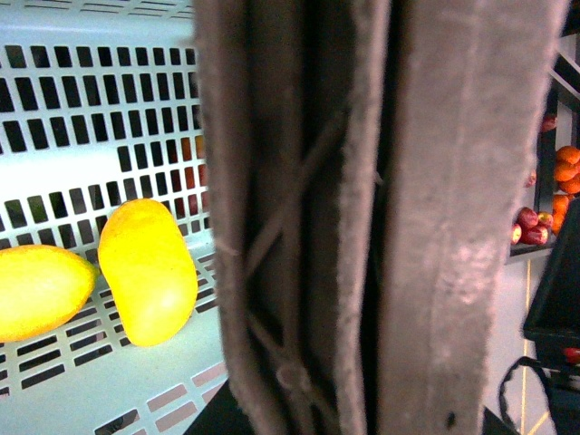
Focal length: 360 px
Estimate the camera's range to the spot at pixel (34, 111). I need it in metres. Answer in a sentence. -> The camera is separated from the spot at pixel (34, 111) by 0.239 m.
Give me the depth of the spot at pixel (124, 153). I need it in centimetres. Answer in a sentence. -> The camera sees the spot at pixel (124, 153) at a depth of 28.4 cm.
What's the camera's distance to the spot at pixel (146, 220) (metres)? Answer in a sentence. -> The depth of the spot at pixel (146, 220) is 0.260 m.
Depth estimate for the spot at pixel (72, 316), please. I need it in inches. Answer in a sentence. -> From the lens, the spot at pixel (72, 316) is about 9.8 in away.
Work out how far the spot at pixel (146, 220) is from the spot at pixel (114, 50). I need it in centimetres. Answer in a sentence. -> The straight-line distance between the spot at pixel (146, 220) and the spot at pixel (114, 50) is 12.4 cm.
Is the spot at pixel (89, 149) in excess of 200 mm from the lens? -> yes
